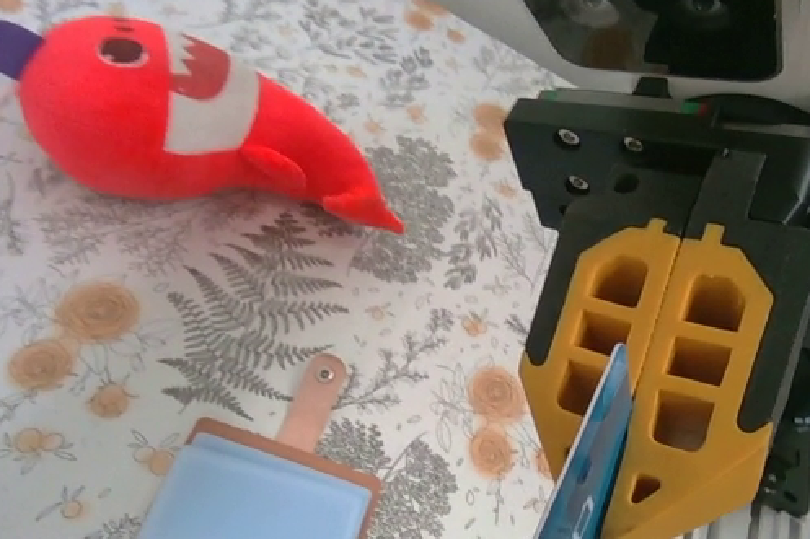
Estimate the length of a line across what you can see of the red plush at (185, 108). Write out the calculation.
Actual size: about 9.4 cm
Edge pixels: (174, 198), (195, 38)
Size in pixels = sqrt((195 - 174)^2 + (198 - 38)^2) = 161 px
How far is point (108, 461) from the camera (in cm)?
31.7
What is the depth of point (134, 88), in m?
0.33
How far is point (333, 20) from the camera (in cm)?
57.5
